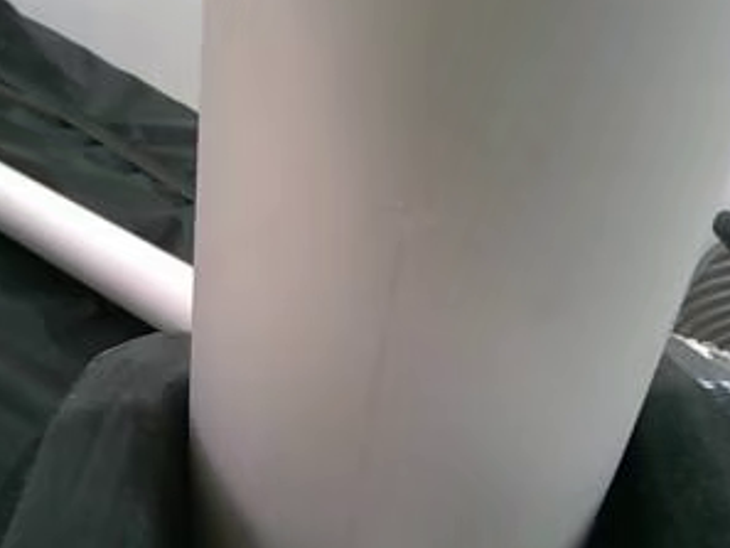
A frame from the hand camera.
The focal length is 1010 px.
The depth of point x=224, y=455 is 7.0 cm.
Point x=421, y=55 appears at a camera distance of 5.6 cm.
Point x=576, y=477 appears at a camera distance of 6.8 cm.
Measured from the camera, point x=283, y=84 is 5.9 cm away.
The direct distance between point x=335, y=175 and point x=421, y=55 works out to 0.8 cm.
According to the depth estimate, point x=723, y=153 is 6.3 cm from the camera.
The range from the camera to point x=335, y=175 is 5.9 cm.
